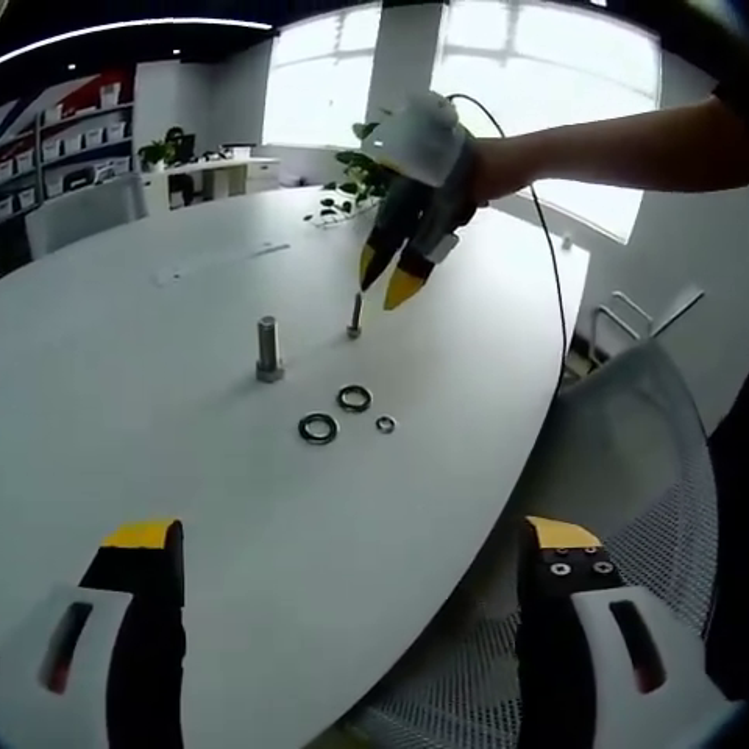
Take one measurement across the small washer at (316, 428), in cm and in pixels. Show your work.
Physical size ≈ 3.5 cm
Edge pixels: (298, 428), (337, 428)
Size in the image = 337 - 298 = 39 px
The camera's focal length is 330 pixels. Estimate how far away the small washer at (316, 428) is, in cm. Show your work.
Distance = focal length · physical size / size in the image = 330 · 3.5 / 39 = 29.6 cm
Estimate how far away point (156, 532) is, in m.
0.088
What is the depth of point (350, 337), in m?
0.410
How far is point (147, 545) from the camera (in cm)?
8.0
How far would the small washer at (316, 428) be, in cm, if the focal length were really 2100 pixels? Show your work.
Distance = focal length · physical size / size in the image = 2100 · 3.5 / 39 = 188.5 cm
